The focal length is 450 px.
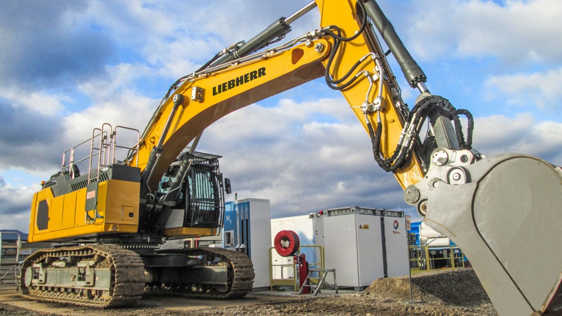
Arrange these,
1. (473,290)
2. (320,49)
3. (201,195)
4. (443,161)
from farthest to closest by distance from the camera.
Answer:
(473,290) → (201,195) → (320,49) → (443,161)

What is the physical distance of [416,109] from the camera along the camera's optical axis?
5105mm

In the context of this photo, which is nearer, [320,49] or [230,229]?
[320,49]

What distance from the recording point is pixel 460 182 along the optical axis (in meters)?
4.31

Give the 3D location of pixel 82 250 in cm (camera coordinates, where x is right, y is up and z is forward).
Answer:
(-437, -203, 983)

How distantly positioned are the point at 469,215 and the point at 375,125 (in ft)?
6.46

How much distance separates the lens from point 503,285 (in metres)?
3.92

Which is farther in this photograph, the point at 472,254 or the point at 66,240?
the point at 66,240

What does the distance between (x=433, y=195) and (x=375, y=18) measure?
2772 millimetres

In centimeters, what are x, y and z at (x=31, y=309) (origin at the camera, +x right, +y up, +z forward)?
(-521, -316, 934)

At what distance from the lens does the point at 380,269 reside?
1391 cm

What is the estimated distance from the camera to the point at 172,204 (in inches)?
419

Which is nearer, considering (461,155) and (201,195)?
(461,155)

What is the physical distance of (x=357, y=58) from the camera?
6410 millimetres

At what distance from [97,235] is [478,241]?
8484 millimetres

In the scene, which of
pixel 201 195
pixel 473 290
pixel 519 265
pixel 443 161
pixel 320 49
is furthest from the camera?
pixel 473 290

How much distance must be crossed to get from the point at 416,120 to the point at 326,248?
9.35 m

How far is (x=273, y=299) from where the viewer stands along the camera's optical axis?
34.0 ft

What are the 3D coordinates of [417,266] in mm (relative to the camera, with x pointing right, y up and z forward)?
(6708, -5331, 22000)

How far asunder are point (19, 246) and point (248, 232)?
8.72m

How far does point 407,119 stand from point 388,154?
0.53 m

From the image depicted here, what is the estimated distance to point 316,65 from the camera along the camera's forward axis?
7.20m

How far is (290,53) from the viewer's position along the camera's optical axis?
7.55m
